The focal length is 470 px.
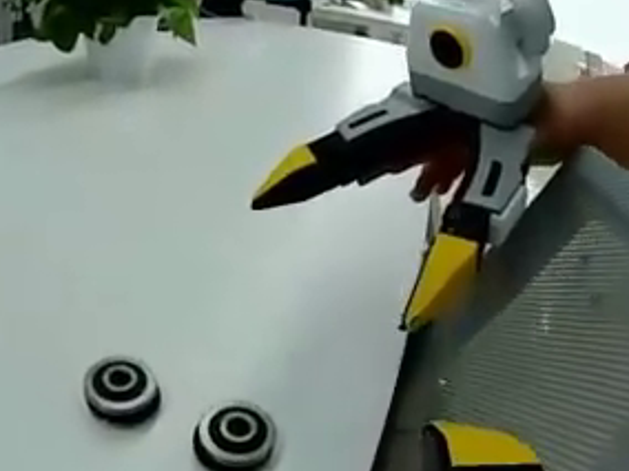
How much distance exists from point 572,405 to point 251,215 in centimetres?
33.6

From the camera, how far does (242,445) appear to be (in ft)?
0.73

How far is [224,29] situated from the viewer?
4.903 feet

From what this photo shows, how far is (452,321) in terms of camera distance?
0.34 metres

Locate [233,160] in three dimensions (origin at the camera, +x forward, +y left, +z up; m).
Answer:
(0.558, 0.097, 0.092)

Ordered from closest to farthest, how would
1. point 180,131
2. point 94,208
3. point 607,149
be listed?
1. point 607,149
2. point 94,208
3. point 180,131

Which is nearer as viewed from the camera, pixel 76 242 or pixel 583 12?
pixel 76 242

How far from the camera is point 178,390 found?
26.4 cm

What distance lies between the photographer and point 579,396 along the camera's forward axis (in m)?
0.20

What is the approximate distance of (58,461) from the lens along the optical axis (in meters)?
0.20

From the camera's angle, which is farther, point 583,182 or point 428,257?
point 583,182

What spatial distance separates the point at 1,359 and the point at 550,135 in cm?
37.7

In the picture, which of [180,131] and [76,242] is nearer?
[76,242]

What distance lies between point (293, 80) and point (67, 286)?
29.02 inches

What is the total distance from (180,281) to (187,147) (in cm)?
27.1

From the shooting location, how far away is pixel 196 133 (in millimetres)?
612

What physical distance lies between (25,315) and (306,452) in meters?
0.21

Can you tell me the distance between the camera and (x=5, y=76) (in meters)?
0.77

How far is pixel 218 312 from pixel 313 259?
0.360 ft

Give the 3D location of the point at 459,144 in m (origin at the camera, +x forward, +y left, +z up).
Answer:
(0.291, -0.096, 0.057)

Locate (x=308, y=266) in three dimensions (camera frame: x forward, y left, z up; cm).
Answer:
(40.0, 0.4, -2.6)

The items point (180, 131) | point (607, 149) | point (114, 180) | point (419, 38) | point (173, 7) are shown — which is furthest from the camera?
point (173, 7)

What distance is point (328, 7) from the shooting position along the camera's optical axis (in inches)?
125.41
